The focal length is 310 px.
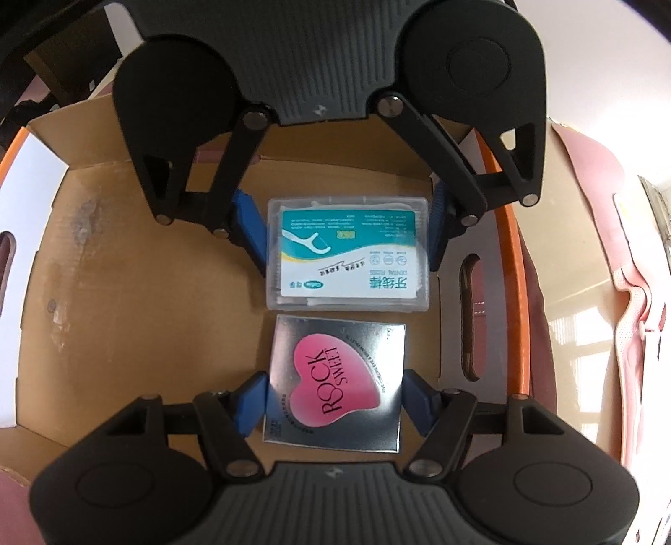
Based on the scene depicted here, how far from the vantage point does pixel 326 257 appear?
14.5cm

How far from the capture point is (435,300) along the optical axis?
0.634ft

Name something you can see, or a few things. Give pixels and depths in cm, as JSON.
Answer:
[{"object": "silver heart-printed palette", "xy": [336, 384], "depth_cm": 13.2}]

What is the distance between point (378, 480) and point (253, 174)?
0.668ft

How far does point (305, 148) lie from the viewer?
0.199m

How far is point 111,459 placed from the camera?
0.159 ft

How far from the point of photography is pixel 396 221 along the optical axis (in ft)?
0.474

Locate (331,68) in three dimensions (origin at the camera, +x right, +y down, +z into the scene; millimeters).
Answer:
(-1, -71, 75)

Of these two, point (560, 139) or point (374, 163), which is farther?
point (560, 139)

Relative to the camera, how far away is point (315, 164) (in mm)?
209

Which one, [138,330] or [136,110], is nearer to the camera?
[136,110]

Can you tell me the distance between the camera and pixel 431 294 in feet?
0.635

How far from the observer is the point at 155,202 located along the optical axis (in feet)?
0.402

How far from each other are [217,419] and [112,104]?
0.220 meters

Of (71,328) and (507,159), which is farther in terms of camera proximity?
(71,328)

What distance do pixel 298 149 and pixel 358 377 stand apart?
15.9 centimetres

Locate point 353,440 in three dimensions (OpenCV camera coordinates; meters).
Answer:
(0.008, 0.059, 0.126)

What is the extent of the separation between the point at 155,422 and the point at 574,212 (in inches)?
14.72
